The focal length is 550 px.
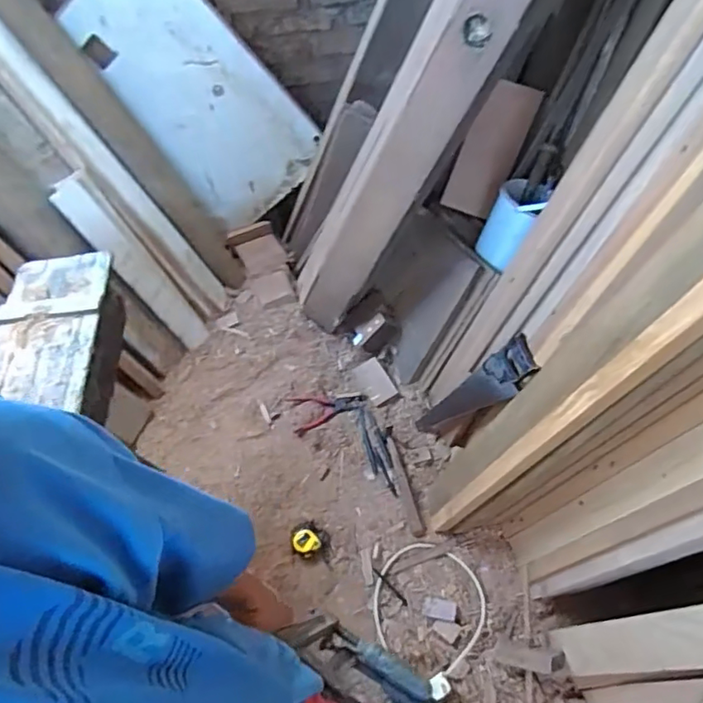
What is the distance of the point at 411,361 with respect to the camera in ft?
4.963

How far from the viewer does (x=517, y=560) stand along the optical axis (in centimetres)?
122.5

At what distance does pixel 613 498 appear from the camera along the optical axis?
93.6 cm

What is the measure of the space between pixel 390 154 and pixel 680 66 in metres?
0.657

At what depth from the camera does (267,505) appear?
139.8cm

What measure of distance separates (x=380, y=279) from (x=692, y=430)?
0.972 metres

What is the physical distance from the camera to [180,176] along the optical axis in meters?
1.651

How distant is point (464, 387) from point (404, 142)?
0.566 m

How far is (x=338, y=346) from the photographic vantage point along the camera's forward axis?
157.0 cm

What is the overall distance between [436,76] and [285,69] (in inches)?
23.48

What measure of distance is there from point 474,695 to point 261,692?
37.44 inches

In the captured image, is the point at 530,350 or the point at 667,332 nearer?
the point at 667,332

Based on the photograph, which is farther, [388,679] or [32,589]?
[388,679]

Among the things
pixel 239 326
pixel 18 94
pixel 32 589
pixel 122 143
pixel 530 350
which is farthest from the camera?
pixel 239 326

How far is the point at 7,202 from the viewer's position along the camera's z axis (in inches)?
51.70

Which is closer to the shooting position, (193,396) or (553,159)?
(553,159)

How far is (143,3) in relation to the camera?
129.1 centimetres

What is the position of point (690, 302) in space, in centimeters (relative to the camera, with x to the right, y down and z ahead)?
(39.9, -5.7, 62.6)

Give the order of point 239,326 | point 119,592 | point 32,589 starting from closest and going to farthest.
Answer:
point 32,589 < point 119,592 < point 239,326

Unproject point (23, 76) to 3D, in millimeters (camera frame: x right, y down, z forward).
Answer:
(-688, -577, 1274)

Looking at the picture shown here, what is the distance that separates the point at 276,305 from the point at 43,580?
1.460 metres

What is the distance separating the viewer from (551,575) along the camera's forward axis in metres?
1.122

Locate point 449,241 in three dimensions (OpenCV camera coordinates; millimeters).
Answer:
(266, -291, 1488)
